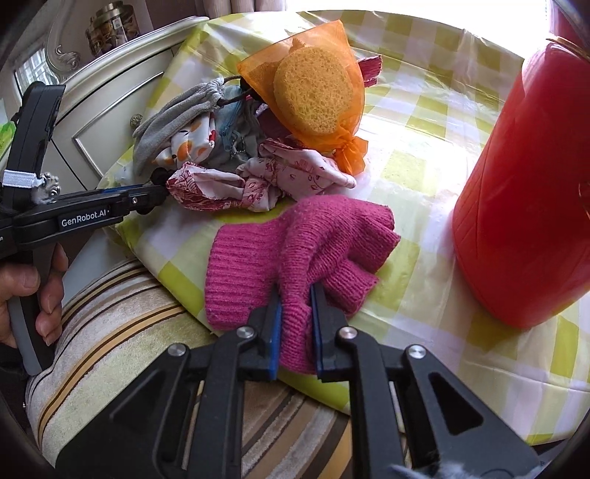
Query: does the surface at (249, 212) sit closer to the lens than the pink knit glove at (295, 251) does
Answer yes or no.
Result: no
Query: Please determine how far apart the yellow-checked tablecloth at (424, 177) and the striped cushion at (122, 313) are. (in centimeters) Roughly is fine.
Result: 29
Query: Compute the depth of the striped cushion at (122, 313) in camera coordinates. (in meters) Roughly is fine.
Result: 0.12
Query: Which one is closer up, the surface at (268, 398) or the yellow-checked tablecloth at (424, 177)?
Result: surface at (268, 398)
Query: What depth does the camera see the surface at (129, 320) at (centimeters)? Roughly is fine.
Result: 12
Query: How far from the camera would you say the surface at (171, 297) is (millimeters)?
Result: 161
